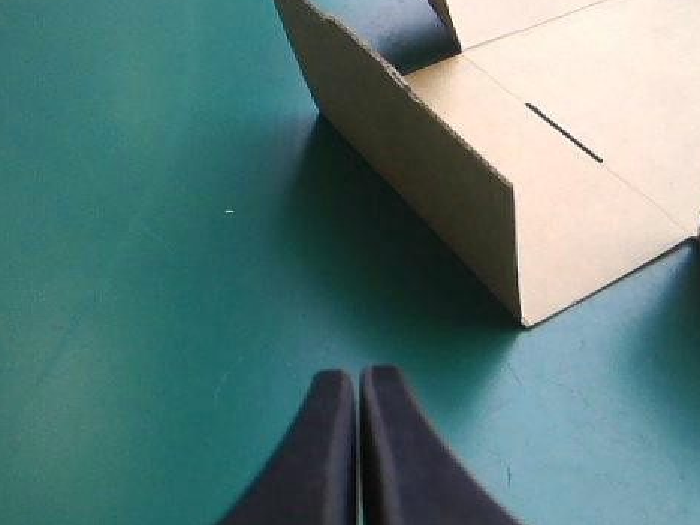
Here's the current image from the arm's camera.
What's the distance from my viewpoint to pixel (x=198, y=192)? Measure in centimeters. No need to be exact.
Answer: Its depth is about 37 centimeters.
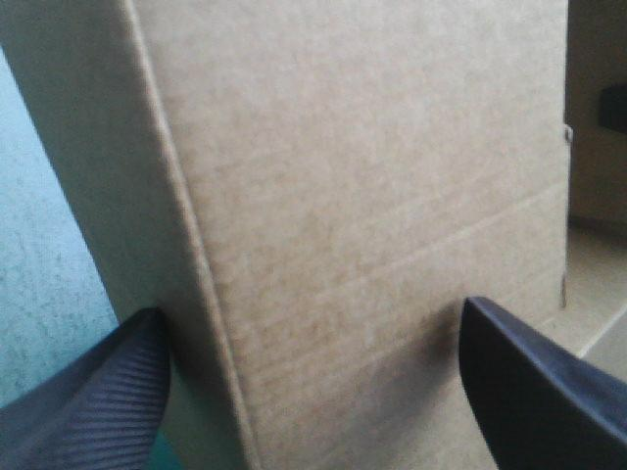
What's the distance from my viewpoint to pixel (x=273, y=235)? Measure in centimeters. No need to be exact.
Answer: Its depth is about 9 centimeters.
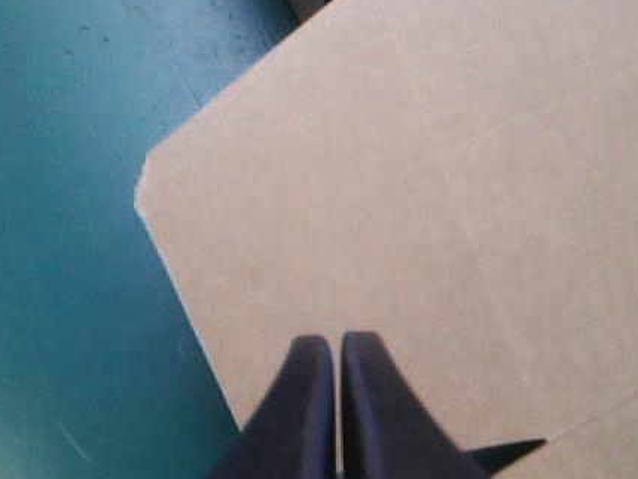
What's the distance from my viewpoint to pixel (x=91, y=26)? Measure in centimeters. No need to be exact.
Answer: Its depth is about 33 centimeters.
